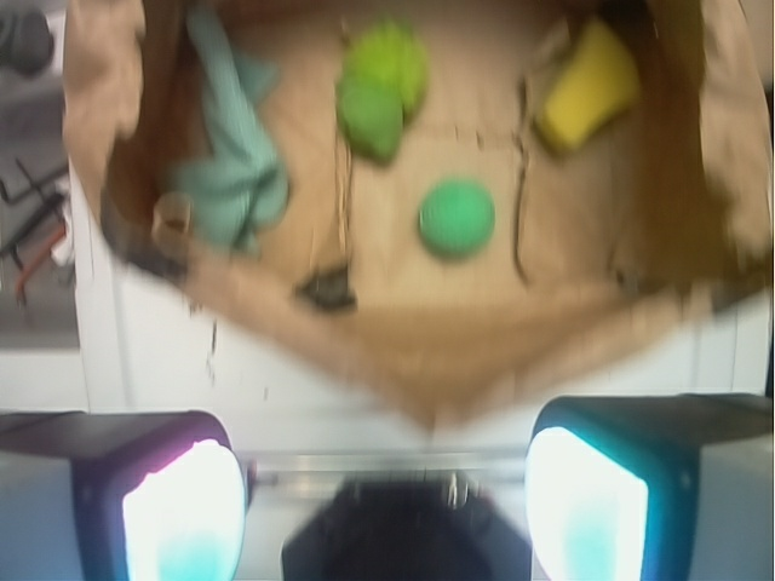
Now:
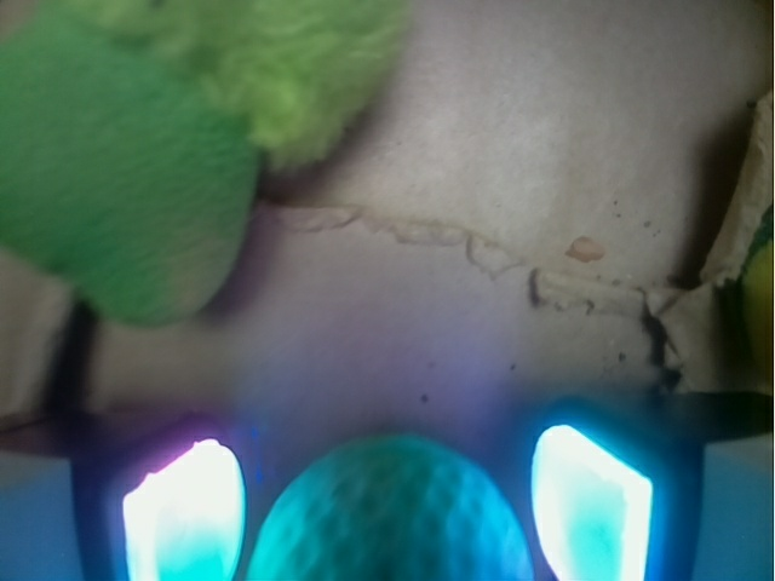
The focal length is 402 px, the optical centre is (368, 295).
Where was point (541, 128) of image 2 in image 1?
[467, 100]
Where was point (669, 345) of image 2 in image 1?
[524, 150]
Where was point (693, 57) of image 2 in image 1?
[508, 64]
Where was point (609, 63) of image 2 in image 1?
[482, 75]
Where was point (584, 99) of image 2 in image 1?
[477, 88]
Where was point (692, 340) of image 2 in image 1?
[530, 146]
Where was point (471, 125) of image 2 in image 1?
[447, 105]
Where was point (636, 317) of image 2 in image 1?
[512, 146]
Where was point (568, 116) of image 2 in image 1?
[474, 94]
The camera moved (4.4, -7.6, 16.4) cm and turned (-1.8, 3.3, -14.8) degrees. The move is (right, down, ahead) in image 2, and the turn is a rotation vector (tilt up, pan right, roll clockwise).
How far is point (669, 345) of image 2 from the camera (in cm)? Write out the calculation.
Same point in image 1: (524, 150)
Lens distortion: too large to triangulate
Depth by eye ~ 6.7 cm
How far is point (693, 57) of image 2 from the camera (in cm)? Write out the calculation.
Same point in image 1: (508, 64)
Lens distortion: too large to triangulate
Depth by eye ~ 6.4 cm
